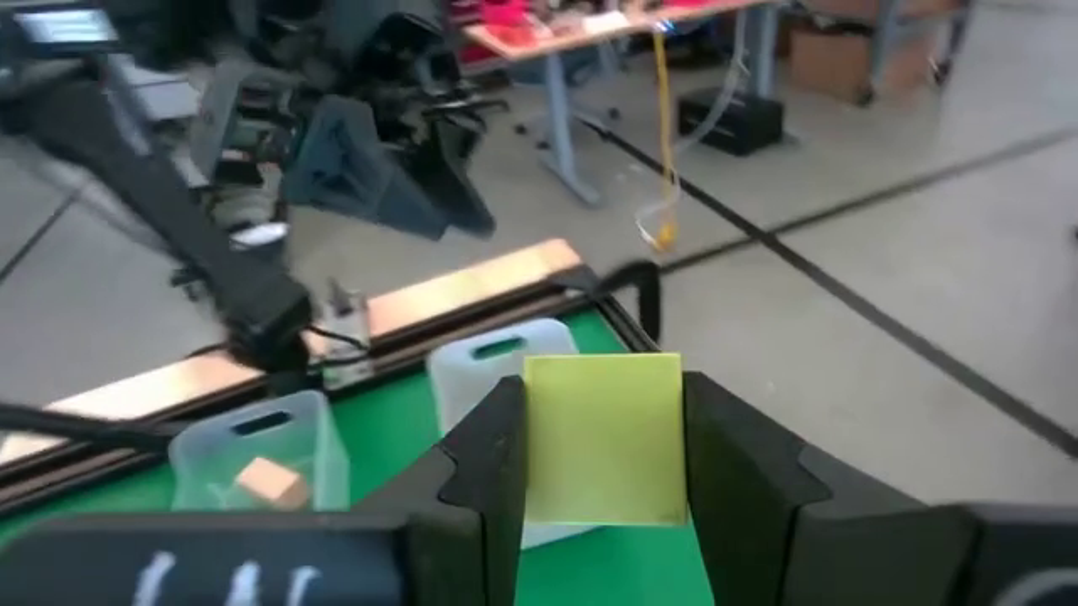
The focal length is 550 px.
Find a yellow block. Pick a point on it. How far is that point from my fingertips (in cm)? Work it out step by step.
Where the fingertips would meet: at (594, 399), depth ≈ 10.9 cm
Yellow block: at (603, 398), depth ≈ 9.5 cm
Ahead = object depth - fingertip depth = 9.5 - 10.9 = -1.4 cm
Right of the fingertips ≈ 0.0 cm
Down from the fingertips ≈ -0.3 cm
Distance = sqrt(ahead^2 + right^2 + down^2) = sqrt((-1.4)^2 + 0.0^2 + (-0.3)^2) = 1.4 cm
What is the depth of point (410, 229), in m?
0.268
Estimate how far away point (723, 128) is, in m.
2.735
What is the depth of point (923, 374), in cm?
150.3
